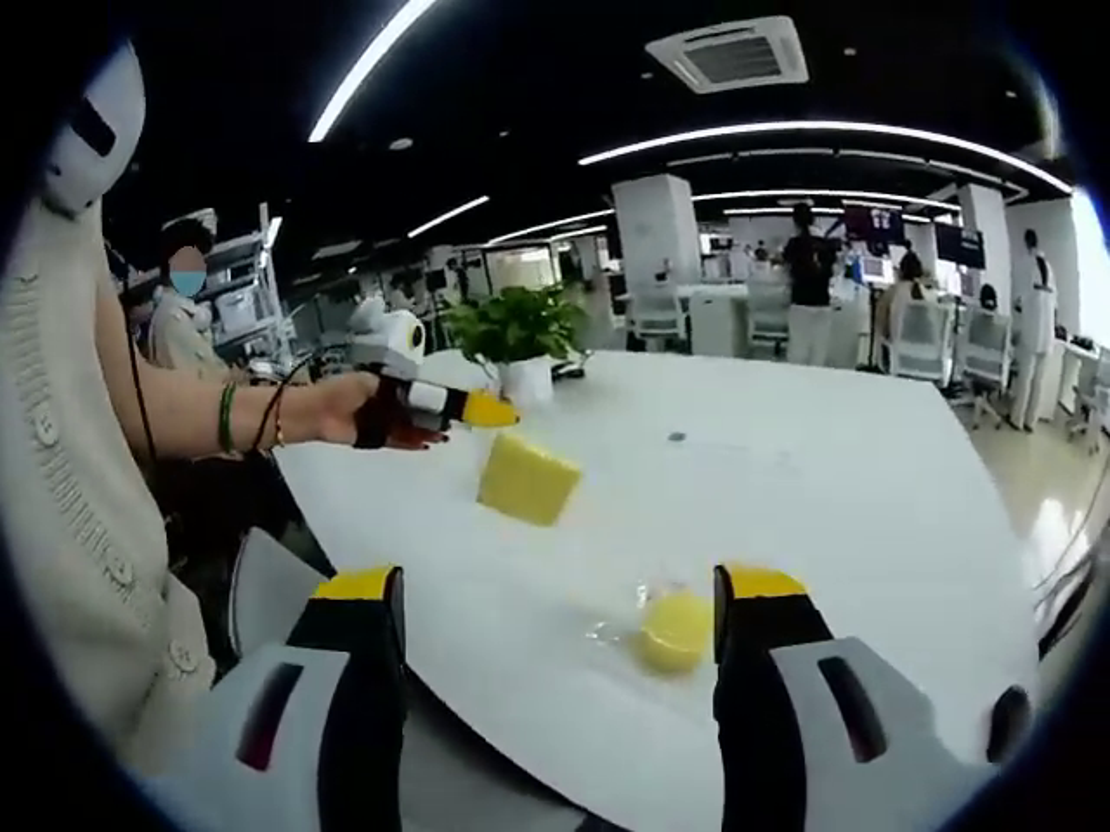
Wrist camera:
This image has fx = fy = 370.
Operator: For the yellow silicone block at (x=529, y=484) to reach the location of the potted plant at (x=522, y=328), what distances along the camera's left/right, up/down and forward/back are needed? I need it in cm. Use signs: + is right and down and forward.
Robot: (-6.3, -27.0, 57.7)
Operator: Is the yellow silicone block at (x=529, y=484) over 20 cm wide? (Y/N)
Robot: N.
